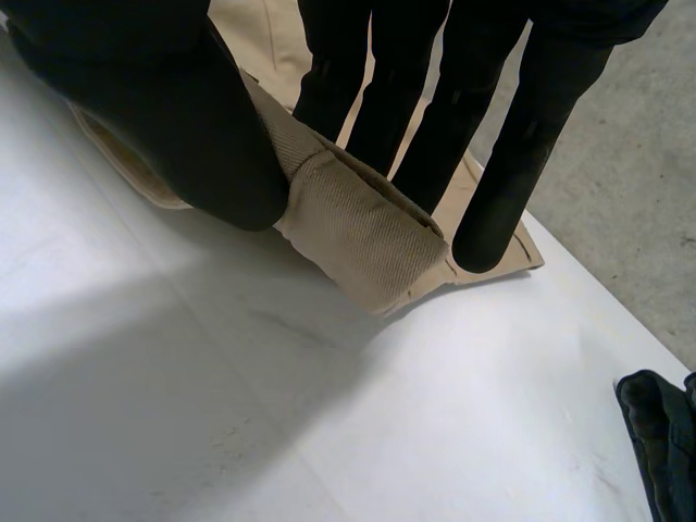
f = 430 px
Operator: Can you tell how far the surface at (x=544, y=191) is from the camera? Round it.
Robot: approximately 57 centimetres
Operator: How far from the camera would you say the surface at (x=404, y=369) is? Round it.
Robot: approximately 21 centimetres
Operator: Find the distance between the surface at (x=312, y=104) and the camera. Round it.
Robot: approximately 13 centimetres
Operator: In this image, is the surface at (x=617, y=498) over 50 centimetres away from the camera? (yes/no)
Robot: no
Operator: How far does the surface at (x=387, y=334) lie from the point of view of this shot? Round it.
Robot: approximately 22 centimetres
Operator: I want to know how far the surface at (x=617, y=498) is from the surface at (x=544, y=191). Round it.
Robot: approximately 41 centimetres
